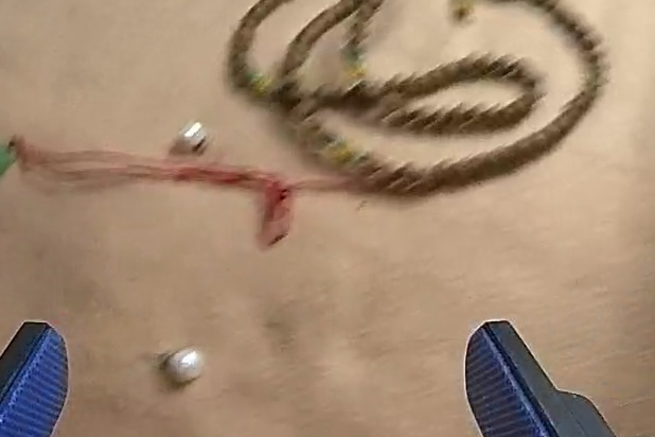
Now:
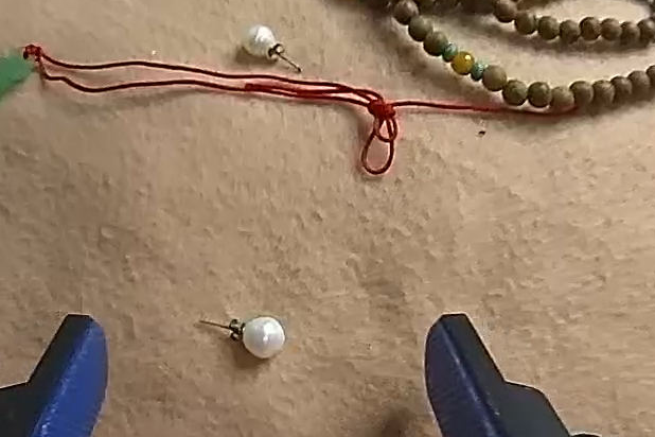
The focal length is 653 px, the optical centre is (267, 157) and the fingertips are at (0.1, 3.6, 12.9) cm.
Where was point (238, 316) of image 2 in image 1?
[169, 349]
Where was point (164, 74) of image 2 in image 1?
[116, 162]
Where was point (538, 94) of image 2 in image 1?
[408, 174]
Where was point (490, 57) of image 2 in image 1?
[372, 144]
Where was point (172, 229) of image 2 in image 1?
[121, 283]
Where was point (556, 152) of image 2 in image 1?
[424, 218]
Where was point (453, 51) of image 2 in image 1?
[340, 141]
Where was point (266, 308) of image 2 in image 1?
[190, 342]
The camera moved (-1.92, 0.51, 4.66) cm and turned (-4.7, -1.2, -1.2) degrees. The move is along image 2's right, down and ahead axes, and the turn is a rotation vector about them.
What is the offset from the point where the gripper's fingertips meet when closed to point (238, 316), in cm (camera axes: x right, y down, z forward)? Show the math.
Match in image 1: (169, 349)
Lens distortion: small
Corrected for the turn = (169, 349) rotated by (4.7, 1.2, 1.2) degrees = (181, 290)
Parallax in x = 181 - 238 = -57 px
Pixels from centre = 181 - 267 = -86 px
Depth = (focal length * move right - pixels from centre * move ahead) / parallax = (653 * (-1.92) - (-86) * 4.66) / (-57) = (-1253.76 - (-400.76)) / (-57) = -853 / (-57) = 15.0 cm
Right of the camera = (x - centre x) * depth / focal length = (238 - 267) * 15.0 / 653 = -0.7 cm
Down from the camera = (y - centre y) * depth / focal length = (316 - 157) * 15.0 / 653 = 3.7 cm
From the fingertips = (right, down, depth) - fingertips = (-0.7, 3.7, 15.0) - (0.1, 3.6, 12.9) = (-0.8, 0.1, 2.1) cm
Between the fingers? no
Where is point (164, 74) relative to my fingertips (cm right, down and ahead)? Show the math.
Match in image 1: (116, 162)
Lens distortion: small
Corrected for the turn = (116, 162) rotated by (4.7, 1.2, 1.2) degrees = (130, 105)
Parallax in x = 130 - 164 = -34 px
Pixels from centre = 130 - 267 = -137 px
Depth = (focal length * move right - pixels from centre * move ahead) / parallax = (653 * (-1.92) - (-137) * 4.66) / (-34) = (-1253.76 - (-638.42)) / (-34) = -615.34 / (-34) = 18.1 cm
Right of the camera = (x - centre x) * depth / focal length = (164 - 267) * 18.1 / 653 = -2.9 cm
Down from the camera = (y - centre y) * depth / focal length = (74 - 157) * 18.1 / 653 = -2.3 cm
From the fingertips = (right, down, depth) - fingertips = (-2.9, -2.3, 18.1) - (0.1, 3.6, 12.9) = (-3.0, -5.9, 5.2) cm
Between the fingers? no
